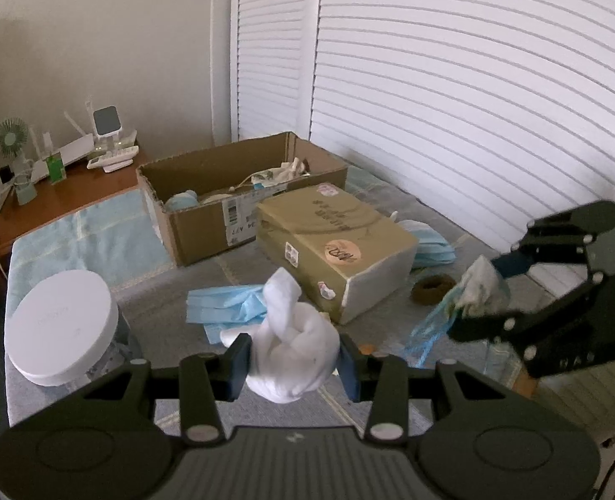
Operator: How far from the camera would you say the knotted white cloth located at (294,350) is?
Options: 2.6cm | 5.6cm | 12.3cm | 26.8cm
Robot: 12.3cm
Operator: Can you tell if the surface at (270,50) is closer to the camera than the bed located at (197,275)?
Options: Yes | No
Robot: No
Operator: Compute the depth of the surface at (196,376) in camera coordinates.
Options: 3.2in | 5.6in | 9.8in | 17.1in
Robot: 3.2in
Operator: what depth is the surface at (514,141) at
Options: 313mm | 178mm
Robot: 313mm
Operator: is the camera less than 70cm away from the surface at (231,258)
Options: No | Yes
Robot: Yes
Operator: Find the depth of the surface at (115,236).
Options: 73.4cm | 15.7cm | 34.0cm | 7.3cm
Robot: 34.0cm
